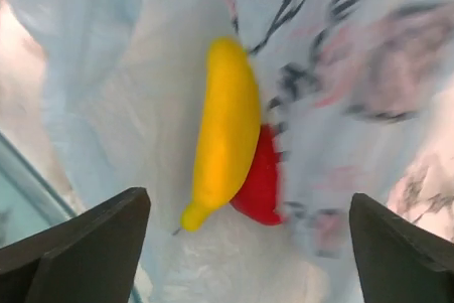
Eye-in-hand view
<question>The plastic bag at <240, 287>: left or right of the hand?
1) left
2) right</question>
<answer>1) left</answer>
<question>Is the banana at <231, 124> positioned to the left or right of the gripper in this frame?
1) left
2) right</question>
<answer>1) left</answer>
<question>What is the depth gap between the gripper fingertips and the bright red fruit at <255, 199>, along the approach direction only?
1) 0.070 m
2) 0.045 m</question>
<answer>1) 0.070 m</answer>
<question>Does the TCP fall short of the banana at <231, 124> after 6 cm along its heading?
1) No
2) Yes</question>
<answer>2) Yes</answer>
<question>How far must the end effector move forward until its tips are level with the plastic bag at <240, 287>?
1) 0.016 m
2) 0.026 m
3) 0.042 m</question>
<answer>3) 0.042 m</answer>
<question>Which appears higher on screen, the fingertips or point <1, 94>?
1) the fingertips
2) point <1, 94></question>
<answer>2) point <1, 94></answer>
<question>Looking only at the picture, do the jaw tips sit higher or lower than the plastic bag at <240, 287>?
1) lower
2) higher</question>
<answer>2) higher</answer>
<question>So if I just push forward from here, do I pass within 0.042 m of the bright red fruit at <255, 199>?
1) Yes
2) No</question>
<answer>2) No</answer>
